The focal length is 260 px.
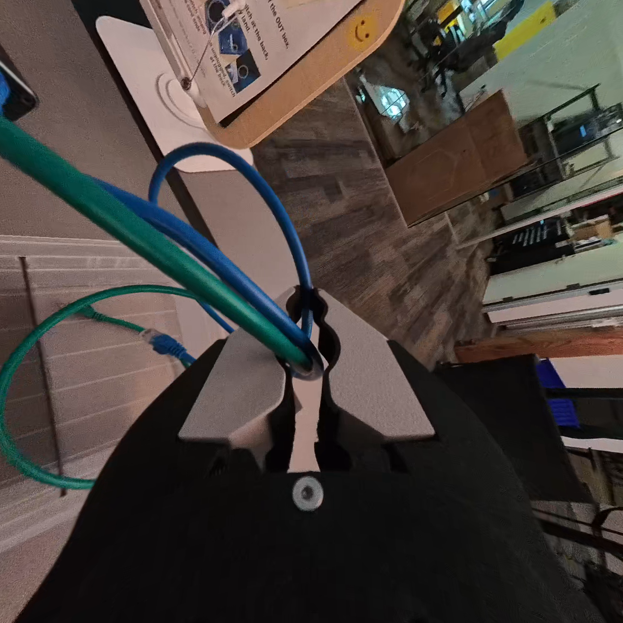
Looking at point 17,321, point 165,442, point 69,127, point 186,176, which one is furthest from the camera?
point 186,176

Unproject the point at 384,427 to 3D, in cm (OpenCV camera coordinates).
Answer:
(1.9, 3.0, 6.7)

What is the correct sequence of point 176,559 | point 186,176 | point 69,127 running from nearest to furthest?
1. point 176,559
2. point 69,127
3. point 186,176

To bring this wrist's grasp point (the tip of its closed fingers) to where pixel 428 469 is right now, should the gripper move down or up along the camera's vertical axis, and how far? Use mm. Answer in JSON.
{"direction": "down", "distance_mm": 47}

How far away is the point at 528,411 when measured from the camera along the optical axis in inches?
22.93

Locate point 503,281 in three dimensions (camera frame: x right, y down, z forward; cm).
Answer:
(289.4, -45.7, 393.4)

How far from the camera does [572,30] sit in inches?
166.82

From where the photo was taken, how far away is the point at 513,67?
486.8 cm

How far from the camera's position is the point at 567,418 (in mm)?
1564

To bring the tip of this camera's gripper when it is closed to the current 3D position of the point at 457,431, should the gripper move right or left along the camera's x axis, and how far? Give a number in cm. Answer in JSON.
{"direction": "right", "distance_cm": 3.8}

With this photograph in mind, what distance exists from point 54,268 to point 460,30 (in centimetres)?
597.1

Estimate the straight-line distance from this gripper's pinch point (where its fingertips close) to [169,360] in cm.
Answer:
27.3

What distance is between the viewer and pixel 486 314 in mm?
3740

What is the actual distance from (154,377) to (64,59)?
41.4 centimetres

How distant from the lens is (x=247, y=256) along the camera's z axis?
452mm

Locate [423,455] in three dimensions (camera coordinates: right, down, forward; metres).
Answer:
(0.026, 0.033, 0.061)

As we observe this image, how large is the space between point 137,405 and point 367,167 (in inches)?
99.34

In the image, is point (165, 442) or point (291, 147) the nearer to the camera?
point (165, 442)

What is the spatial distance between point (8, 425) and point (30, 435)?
1.9 cm

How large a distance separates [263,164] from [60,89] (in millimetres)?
1298

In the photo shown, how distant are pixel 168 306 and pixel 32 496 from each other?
221 millimetres

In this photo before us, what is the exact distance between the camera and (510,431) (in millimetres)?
615

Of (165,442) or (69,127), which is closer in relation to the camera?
(165,442)

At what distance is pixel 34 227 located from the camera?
28.0cm

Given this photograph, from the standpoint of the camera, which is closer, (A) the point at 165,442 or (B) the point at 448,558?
(B) the point at 448,558

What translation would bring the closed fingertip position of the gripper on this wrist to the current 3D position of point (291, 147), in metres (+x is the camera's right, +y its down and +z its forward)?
(-0.128, -1.040, 1.522)

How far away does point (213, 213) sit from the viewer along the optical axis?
1.394ft
